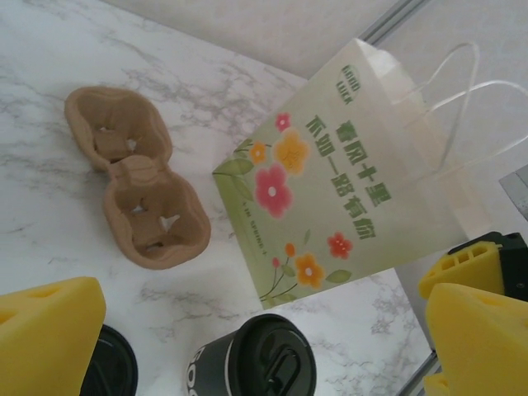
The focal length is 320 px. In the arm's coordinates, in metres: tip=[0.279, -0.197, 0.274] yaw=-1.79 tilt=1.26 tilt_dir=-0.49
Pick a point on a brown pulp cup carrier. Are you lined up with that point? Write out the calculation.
Brown pulp cup carrier: pixel (118, 128)
Going straight down, the gripper lands at: (56, 381)
Offset right in the picture ~ -0.033 m (as if seen from straight overhead; perspective puts the point's pixel right of the landing spot)
Offset up in the picture ~ 0.266 m
Picture right, in the arm's axes = (cos(yaw), sin(yaw)) = (cos(-1.79), sin(-1.79)) = (-0.217, -0.976)
Picture up, in the arm's axes = (-sin(yaw), cos(yaw)) = (0.976, -0.217)
Move = offset right * picture right + offset up * picture up = -0.033 * (-0.217, -0.976) + 0.266 * (0.976, -0.217) = (0.267, -0.026) m
Goal = tip + move = (0.279, -0.197) + (0.267, -0.026) = (0.546, -0.223) m
Length of the move = sqrt(0.267**2 + (-0.026)**2) = 0.268 m
Lined up (within 0.02 m)? 0.268 >= 0.02, so no
